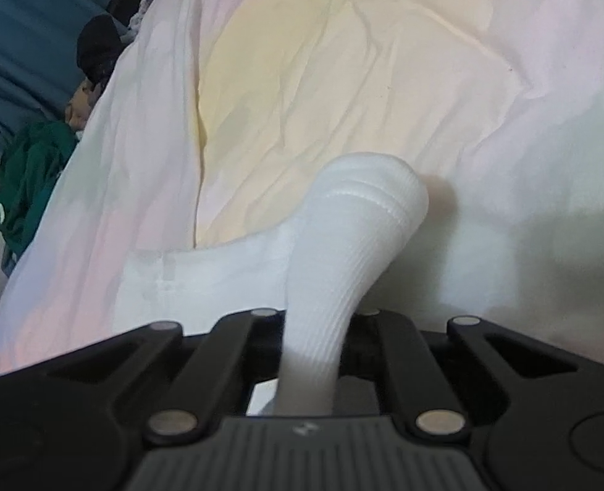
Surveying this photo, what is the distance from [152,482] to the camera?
5.0 cm

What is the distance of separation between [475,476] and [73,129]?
1.472 m

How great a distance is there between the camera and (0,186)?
1.191 m

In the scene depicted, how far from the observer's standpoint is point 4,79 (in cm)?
128.3

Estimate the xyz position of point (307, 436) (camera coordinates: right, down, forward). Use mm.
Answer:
(1, 27, 60)

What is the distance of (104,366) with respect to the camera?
0.259 feet

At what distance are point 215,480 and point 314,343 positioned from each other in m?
0.047

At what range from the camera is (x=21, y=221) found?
1118 mm

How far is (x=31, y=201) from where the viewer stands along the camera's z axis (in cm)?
112.6

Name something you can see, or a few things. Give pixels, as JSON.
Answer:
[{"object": "white sock", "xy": [350, 244]}, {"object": "bedspread", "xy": [517, 46]}]

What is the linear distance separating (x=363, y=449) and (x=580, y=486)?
0.030 m

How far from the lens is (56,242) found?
1.315 ft

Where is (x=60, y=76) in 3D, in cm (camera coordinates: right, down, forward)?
(-86.8, -57.8, 139.0)

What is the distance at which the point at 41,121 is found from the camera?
1383 millimetres
